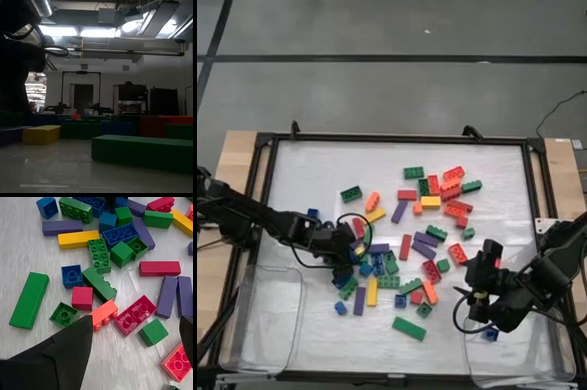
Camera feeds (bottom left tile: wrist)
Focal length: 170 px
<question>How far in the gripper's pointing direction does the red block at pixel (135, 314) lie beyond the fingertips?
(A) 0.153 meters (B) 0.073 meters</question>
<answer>A</answer>
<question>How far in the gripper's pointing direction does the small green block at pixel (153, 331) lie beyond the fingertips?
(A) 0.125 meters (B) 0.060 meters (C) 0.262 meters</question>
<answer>A</answer>
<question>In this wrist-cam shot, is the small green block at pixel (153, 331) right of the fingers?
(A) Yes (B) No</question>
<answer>A</answer>
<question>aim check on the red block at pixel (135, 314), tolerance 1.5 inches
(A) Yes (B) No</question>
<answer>B</answer>
